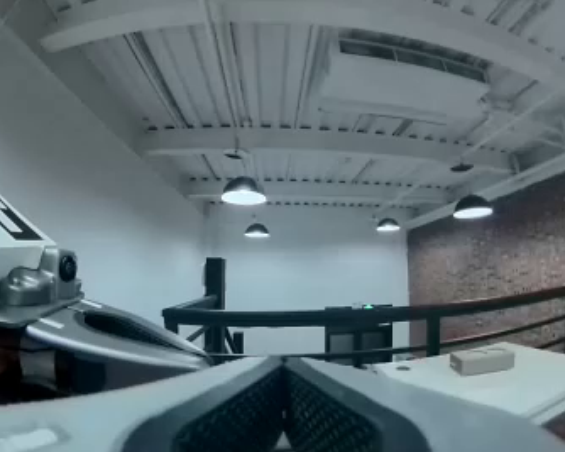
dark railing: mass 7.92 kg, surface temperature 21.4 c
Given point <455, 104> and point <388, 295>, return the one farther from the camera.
point <388, 295>
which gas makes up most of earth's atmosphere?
nitrogen
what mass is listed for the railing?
the railing's listed mass is 7.92 kg.
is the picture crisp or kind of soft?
kind of soft
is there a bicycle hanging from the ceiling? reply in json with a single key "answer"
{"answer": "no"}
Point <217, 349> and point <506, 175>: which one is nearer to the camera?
point <217, 349>
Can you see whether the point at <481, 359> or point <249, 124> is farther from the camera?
point <249, 124>
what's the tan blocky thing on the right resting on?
the tan blocky thing is on a white tabletop.
